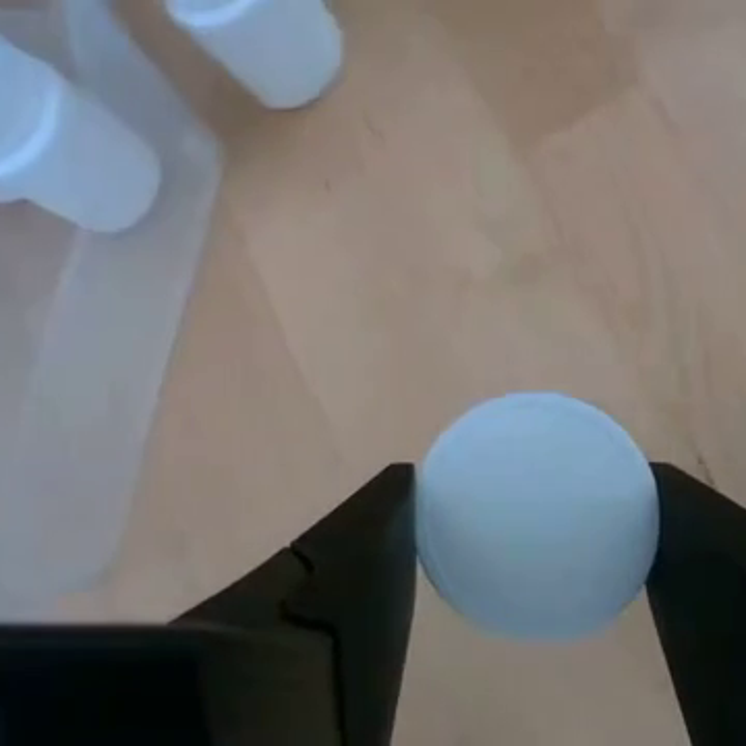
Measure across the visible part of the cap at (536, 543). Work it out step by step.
Actual size ≈ 3.4 cm
Opposite edges: (536, 392), (536, 639)
Apparent size = 639 - 392 = 247 px
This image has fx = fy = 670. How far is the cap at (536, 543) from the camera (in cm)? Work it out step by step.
Distance = focal length · actual size / apparent size = 670 · 3.4 / 247 = 9.2 cm
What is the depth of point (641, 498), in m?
0.093
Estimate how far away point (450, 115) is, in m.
0.222
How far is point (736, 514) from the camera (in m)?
0.084
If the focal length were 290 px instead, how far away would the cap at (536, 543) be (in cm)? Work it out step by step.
Distance = focal length · actual size / apparent size = 290 · 3.4 / 247 = 4.0 cm
